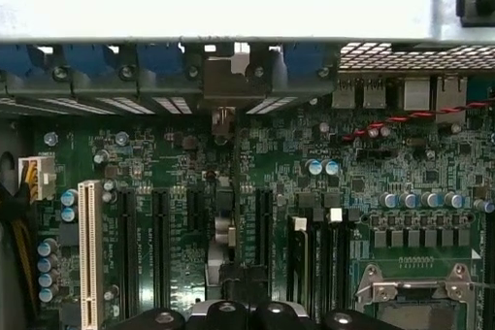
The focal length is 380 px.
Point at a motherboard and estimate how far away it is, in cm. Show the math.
Position in the image: (368, 223)
Edge pixels: (37, 217), (487, 227)
Span in the image = √((487 − 37)² + (227 − 217)²) = 450 px
Actual span ≈ 27.6 cm
Distance from the camera = focal length × actual span ÷ span in the image = 380 × 27.6 ÷ 450 = 23.3 cm
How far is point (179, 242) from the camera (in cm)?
23.0
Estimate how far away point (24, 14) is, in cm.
7.6
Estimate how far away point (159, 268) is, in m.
0.229
